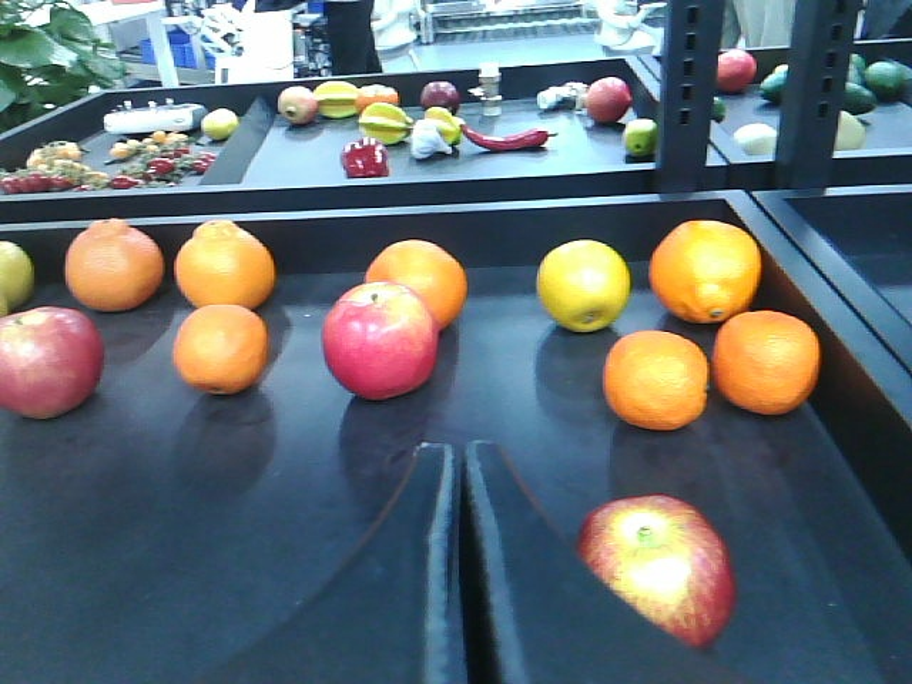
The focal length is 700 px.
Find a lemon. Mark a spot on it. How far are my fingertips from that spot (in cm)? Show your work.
Where the fingertips would meet: pixel (453, 495), depth ≈ 12.0 cm
Lemon: pixel (584, 277), depth ≈ 62.3 cm
Ahead = object depth − fingertip depth = 62.3 − 12.0 = 50.3 cm
Right of the fingertips ≈ 11.7 cm
Down from the fingertips ≈ -6.8 cm
Straight-line distance = √(ahead² + right² + down²) = √(50.3² + 11.7² + (-6.8)²) = 52.1 cm
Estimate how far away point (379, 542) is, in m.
0.085
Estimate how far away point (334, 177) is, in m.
1.150
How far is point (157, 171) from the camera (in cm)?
118.3
